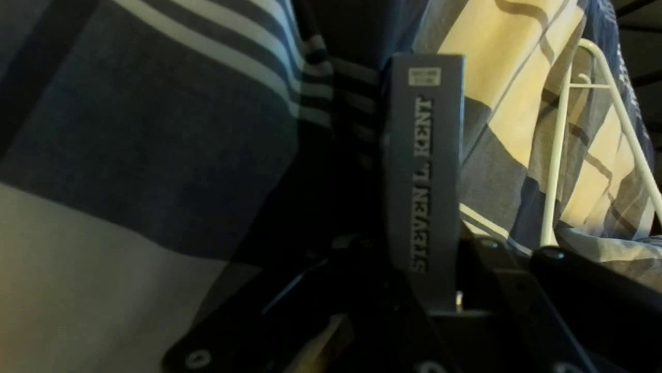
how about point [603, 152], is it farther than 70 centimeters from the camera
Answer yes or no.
no
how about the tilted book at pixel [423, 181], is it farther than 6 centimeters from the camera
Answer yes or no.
yes
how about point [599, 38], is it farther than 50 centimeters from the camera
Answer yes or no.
no
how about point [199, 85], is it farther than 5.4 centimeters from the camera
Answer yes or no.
yes
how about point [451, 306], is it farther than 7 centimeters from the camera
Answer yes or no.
yes
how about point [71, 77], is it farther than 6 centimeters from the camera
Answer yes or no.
yes
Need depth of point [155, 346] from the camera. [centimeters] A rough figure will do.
about 12 centimeters
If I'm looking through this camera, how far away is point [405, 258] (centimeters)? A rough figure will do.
about 13 centimeters
